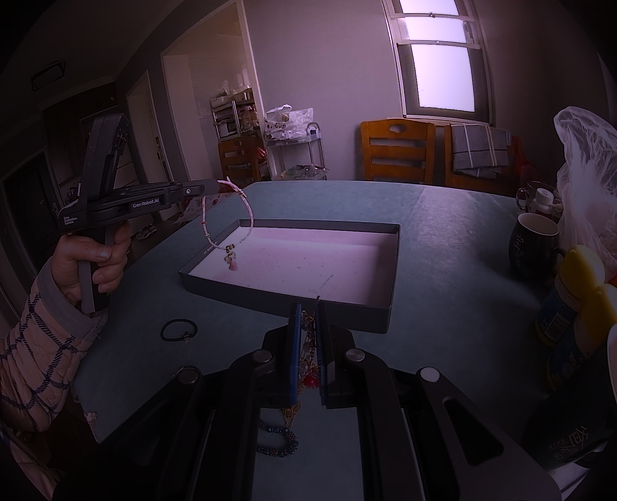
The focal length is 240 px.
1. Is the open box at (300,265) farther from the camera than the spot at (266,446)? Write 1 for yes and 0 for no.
1
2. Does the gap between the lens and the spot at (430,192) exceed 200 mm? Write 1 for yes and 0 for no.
1
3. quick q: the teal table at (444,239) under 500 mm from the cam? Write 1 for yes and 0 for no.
1
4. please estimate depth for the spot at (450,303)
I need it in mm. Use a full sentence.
Judging by eye, the spot at (450,303) is 240 mm from the camera.
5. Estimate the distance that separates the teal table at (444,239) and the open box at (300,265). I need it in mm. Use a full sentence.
A straight line from the teal table at (444,239) to the open box at (300,265) would be 244 mm long.
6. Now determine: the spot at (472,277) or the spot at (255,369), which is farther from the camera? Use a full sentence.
Of the spot at (472,277) and the spot at (255,369), the camera is farther from the spot at (472,277).
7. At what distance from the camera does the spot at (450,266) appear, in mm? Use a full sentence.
The range from the camera to the spot at (450,266) is 295 mm.
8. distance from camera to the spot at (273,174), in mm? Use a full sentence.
The depth at the spot at (273,174) is 1647 mm.
